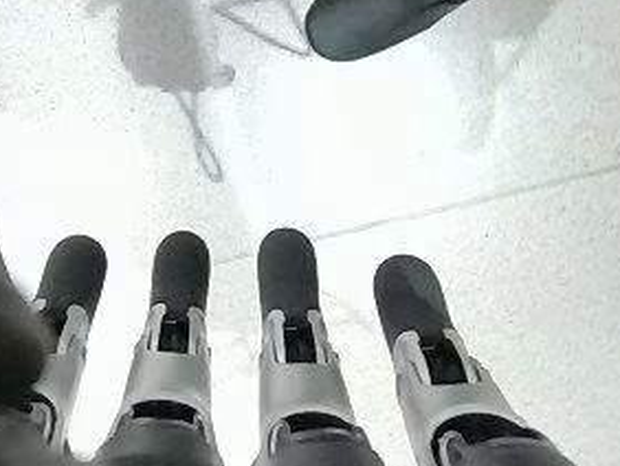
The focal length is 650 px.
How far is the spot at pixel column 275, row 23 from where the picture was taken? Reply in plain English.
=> The z-distance from the camera to the spot at pixel column 275, row 23 is 52.3 cm.
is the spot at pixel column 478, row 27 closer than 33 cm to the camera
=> No
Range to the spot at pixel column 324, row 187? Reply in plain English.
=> The spot at pixel column 324, row 187 sits 55.6 cm from the camera.
